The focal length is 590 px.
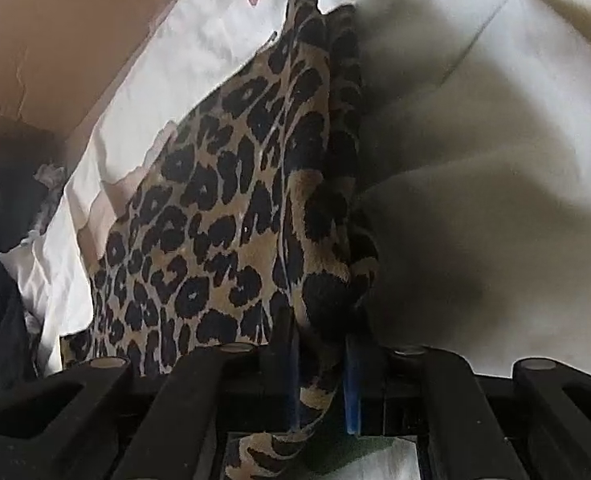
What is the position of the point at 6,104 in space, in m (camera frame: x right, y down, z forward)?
(-0.388, -0.171, 0.719)

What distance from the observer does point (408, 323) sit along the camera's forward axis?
0.190m

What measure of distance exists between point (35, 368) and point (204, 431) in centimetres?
60.1

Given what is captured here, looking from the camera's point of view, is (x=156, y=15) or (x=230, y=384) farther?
(x=156, y=15)

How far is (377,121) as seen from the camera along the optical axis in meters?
0.224

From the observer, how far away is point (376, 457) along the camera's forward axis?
7.37 inches

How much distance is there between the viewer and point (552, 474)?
6.9 centimetres

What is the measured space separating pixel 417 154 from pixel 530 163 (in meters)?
0.050

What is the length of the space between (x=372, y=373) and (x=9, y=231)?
766 millimetres

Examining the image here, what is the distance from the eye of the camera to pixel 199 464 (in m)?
0.066

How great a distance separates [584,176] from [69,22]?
57.2cm

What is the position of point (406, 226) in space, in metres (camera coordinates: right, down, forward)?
(0.037, -0.004, 0.197)

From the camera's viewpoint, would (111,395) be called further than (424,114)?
No

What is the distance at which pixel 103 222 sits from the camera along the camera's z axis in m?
0.506

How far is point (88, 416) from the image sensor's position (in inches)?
2.88

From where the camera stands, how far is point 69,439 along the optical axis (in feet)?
0.220

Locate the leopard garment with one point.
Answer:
(242,198)

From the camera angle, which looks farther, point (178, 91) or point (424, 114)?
point (178, 91)
